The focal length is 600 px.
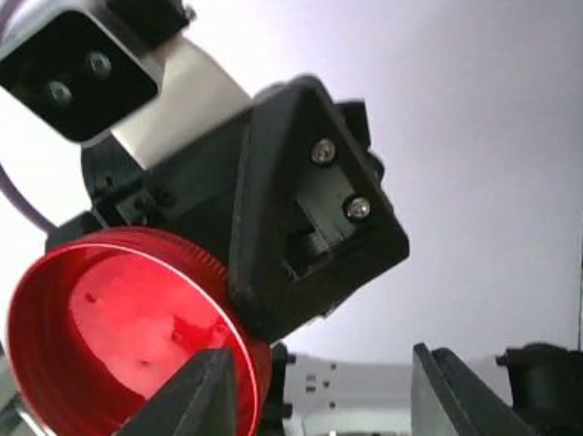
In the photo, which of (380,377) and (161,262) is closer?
(161,262)

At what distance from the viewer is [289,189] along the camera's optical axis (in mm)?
156

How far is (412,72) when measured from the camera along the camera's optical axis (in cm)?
72.8

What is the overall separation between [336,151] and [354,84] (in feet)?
1.925

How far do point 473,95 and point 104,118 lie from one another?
61.3 centimetres

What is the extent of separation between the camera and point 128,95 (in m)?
0.198

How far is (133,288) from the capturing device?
0.149 meters

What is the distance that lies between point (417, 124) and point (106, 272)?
65.4 centimetres

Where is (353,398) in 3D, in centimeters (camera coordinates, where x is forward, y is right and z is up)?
(53.4, 5.5, -15.7)

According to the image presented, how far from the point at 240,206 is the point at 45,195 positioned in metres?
0.813

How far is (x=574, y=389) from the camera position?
0.510 meters

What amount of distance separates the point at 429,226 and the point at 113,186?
0.590 metres

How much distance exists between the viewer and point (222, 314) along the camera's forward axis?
0.131m

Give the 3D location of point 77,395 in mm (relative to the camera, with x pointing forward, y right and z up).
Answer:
(162, -56, -46)

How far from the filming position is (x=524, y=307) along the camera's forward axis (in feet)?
2.783

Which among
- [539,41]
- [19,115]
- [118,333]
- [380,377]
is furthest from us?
[19,115]

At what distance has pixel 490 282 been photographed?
2.750 feet

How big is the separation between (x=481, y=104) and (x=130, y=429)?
0.728 meters

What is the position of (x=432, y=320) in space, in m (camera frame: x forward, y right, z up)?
(0.880, 0.207, -0.150)

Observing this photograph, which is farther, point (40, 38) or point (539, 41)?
point (539, 41)

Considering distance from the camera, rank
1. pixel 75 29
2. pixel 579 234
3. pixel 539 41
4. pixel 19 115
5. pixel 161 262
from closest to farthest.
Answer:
pixel 161 262, pixel 75 29, pixel 539 41, pixel 579 234, pixel 19 115

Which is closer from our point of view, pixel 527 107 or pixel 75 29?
pixel 75 29

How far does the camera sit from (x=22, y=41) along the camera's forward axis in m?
0.183
